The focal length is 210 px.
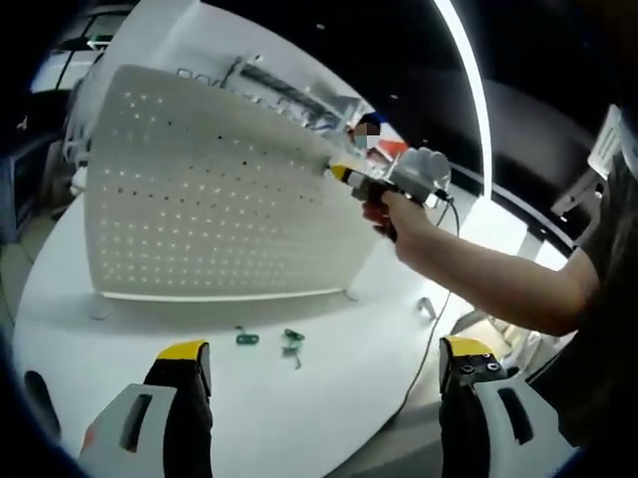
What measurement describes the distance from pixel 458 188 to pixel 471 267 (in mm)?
6021

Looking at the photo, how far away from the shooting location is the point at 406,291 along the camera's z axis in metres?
0.959

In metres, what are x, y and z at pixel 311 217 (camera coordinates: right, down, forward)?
(-0.022, -0.053, 0.433)

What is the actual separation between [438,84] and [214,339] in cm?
309.6

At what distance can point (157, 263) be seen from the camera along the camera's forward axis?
0.273m

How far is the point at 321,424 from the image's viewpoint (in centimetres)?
24.6

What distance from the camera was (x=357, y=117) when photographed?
2545 mm

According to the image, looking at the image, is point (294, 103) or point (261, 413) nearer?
point (261, 413)

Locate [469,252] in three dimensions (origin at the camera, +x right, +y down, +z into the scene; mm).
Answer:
(166, 10, 198)

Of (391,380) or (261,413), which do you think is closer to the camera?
(261,413)

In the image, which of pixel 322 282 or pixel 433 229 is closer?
pixel 433 229

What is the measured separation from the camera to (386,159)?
11.894ft

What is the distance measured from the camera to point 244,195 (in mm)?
317

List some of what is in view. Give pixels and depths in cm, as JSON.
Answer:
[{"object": "upright perforated plate", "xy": [210, 198], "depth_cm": 28.3}, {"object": "white counter", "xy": [299, 398], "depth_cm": 28.1}]

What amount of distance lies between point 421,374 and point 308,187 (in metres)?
0.542

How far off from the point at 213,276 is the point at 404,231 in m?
0.336

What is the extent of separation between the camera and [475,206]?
4404 millimetres

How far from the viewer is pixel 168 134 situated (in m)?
0.193
